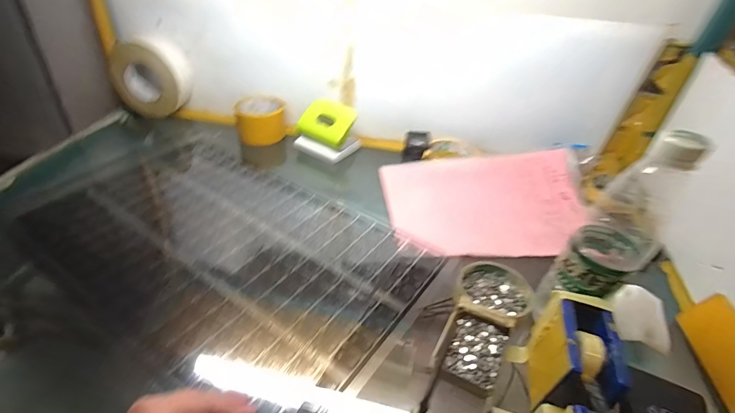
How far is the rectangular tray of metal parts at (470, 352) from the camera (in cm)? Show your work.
Endpoints: (484, 318), (457, 384)
True size ≈ 7.3 cm
Size in pixels = √((484 - 457)² + (384 - 318)²) = 71 px
Focal length ≈ 390 px
Distance from the camera = focal length · true size / size in pixels = 390 · 7.3 / 71 = 40.1 cm
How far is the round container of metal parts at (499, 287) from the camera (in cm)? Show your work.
Endpoints: (458, 278), (531, 299)
True size ≈ 9.0 cm
Size in pixels = √((531 - 458)² + (299 - 278)²) = 76 px
Distance from the camera = focal length · true size / size in pixels = 390 · 9.0 / 76 = 46.2 cm
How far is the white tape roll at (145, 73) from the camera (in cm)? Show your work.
Endpoints: (109, 78), (192, 78)
True size ≈ 16.3 cm
Size in pixels = 192 - 109 = 83 px
Distance from the camera = focal length · true size / size in pixels = 390 · 16.3 / 83 = 76.6 cm
